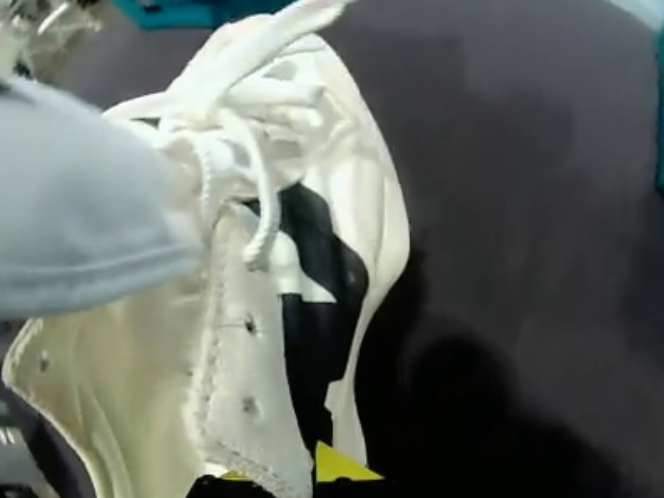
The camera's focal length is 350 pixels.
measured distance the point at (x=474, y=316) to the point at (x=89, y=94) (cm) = 64.8
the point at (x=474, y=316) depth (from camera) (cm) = 22.6
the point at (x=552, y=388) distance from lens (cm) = 19.6
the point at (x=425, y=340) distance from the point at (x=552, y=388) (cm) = 10.2
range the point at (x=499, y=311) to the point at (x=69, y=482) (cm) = 48.9
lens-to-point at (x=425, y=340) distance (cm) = 22.9
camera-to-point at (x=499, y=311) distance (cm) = 22.3
